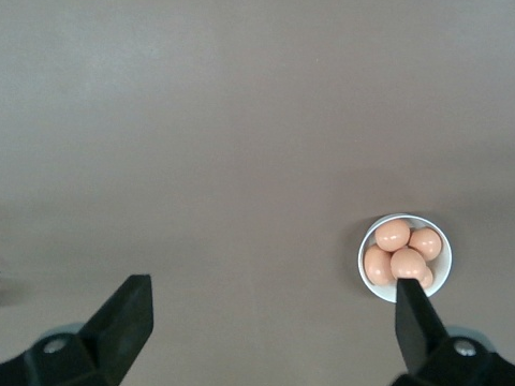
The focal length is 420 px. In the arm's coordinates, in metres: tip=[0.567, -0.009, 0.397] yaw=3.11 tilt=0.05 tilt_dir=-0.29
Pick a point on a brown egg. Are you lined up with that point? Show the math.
Brown egg: pixel (392, 236)
Spot straight below the gripper: (307, 149)
Gap right in the picture ≈ 0.106 m
Gap up in the picture ≈ -0.107 m
Picture right, in the arm's axes = (cos(yaw), sin(yaw)) = (cos(3.11), sin(3.11)) = (-1.000, 0.032)
Picture up, in the arm's axes = (-sin(yaw), cos(yaw)) = (-0.032, -1.000)
Move = gap right · picture right + gap up · picture up = 0.106 · (-1.000, 0.032) + (-0.107) · (-0.032, -1.000) = (-0.103, 0.110) m
Target = tip + move = (0.567, -0.009) + (-0.103, 0.110) = (0.464, 0.101) m
Length of the move = √((-0.103)² + 0.110²) = 0.151 m
Lined up (within 0.02 m)? 0.151 ≥ 0.02, so no
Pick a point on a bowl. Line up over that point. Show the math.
Bowl: pixel (442, 265)
Spot straight below the gripper: (307, 149)
Gap right in the picture ≈ 0.175 m
Gap up in the picture ≈ -0.151 m
Picture right, in the arm's axes = (cos(yaw), sin(yaw)) = (cos(3.11), sin(3.11)) = (-1.000, 0.032)
Picture up, in the arm's axes = (-sin(yaw), cos(yaw)) = (-0.032, -1.000)
Move = gap right · picture right + gap up · picture up = 0.175 · (-1.000, 0.032) + (-0.151) · (-0.032, -1.000) = (-0.170, 0.157) m
Target = tip + move = (0.567, -0.009) + (-0.170, 0.157) = (0.397, 0.148) m
Length of the move = √((-0.170)² + 0.157²) = 0.231 m
Lined up to begin with (within 0.02 m)? 0.231 ≥ 0.02, so no
